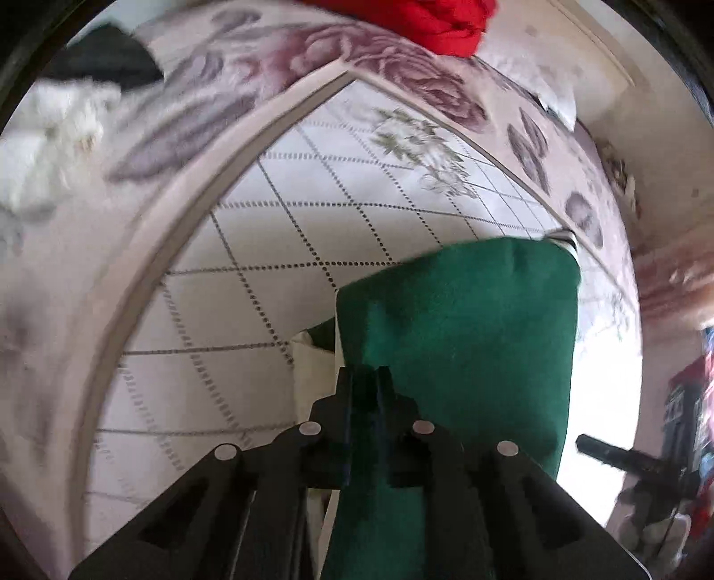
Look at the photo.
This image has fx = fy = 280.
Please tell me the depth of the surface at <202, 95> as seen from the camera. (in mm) 226mm
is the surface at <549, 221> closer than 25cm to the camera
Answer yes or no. no
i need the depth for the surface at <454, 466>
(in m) 0.060m
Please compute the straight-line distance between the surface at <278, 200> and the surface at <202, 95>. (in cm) 21.0cm
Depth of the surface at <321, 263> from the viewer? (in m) 0.223m
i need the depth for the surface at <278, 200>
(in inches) 8.8in
